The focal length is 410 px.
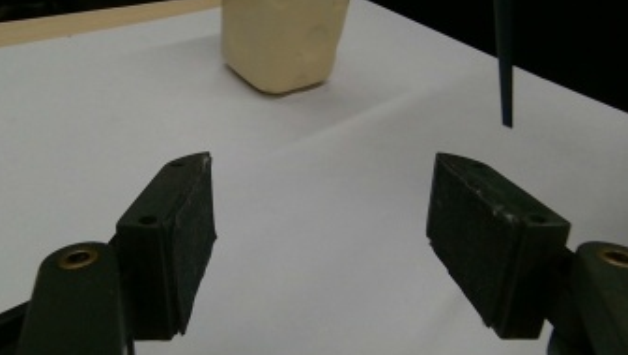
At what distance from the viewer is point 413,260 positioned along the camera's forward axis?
0.231 meters

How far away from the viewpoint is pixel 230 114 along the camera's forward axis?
1.009 ft

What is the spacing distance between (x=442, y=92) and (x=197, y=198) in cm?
35.5

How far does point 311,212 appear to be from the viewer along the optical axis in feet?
0.805

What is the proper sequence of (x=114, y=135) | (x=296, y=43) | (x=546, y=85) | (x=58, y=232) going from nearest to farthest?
(x=58, y=232)
(x=114, y=135)
(x=296, y=43)
(x=546, y=85)

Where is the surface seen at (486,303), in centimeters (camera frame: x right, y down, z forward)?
(3.6, 2.7, 8.6)

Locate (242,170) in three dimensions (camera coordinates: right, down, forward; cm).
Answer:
(-4.7, -0.4, 26.1)

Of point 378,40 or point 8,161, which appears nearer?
point 8,161

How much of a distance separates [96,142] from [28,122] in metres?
0.051

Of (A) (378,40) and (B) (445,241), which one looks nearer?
(B) (445,241)

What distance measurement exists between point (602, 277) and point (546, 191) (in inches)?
10.55

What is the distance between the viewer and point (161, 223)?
0.072 m

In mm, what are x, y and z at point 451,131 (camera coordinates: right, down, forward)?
(115, -38, 346)

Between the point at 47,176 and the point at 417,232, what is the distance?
0.222 metres

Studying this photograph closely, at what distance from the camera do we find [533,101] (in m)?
0.416

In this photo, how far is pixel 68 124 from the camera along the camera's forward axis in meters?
0.264

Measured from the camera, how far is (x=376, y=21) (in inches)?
20.52

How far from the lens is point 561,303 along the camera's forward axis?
3.00 inches

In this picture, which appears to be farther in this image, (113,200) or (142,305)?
(113,200)

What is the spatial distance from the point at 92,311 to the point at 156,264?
0.62 inches

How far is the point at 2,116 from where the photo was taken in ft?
0.848

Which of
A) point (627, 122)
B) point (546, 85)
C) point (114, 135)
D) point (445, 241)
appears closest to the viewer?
point (445, 241)

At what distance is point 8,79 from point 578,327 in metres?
0.365
